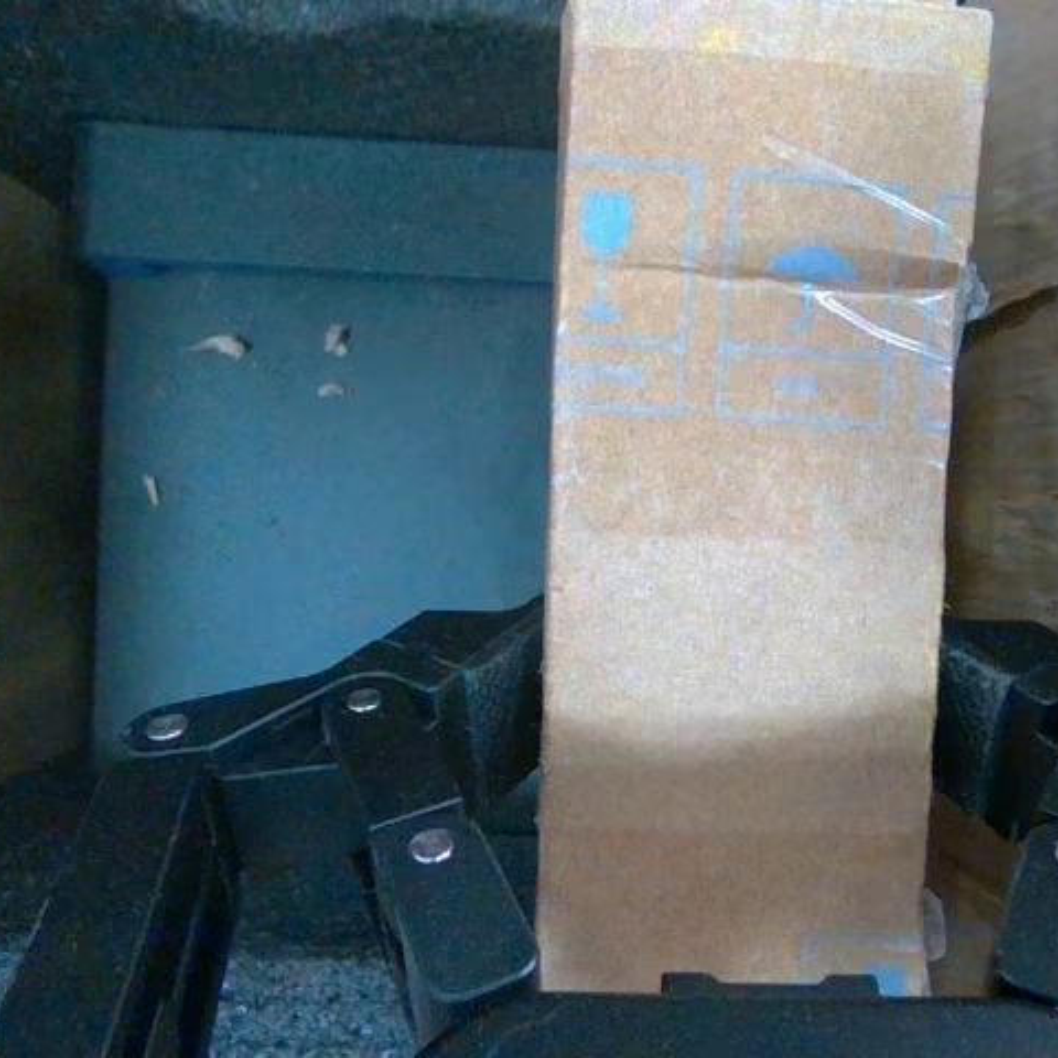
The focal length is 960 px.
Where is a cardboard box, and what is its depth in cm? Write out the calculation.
Location: (748, 505)
Opposite edges: (551, 486), (945, 504)
Apparent size = sqrt((945 - 551)^2 + (504 - 486)^2) = 394 px
Real size ≈ 5.0 cm
Distance from the camera = focal length * real size / apparent size = 960 * 5.0 / 394 = 12.2 cm
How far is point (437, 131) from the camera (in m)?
0.28
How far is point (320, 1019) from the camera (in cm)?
20.6
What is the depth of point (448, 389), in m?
0.32
